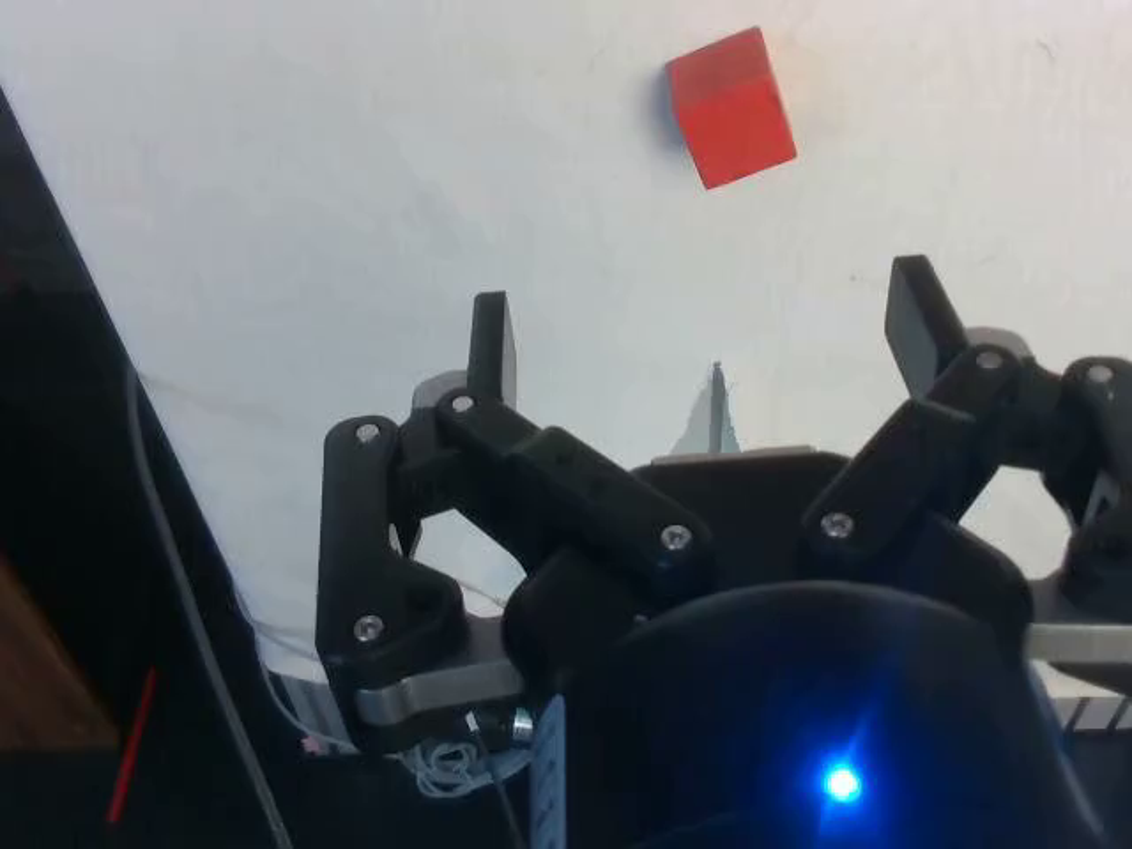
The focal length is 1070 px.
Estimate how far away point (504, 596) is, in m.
0.884
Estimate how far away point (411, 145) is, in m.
0.588
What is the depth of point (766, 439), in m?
0.753
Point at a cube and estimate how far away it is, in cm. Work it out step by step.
Pixel: (733, 110)
Edges: (706, 47), (753, 175)
Apparent size = √((753 − 706)² + (175 − 47)²) = 136 px
Physical size ≈ 6.8 cm
Depth = focal length × physical size ÷ apparent size = 1070 × 6.8 ÷ 136 = 53.5 cm
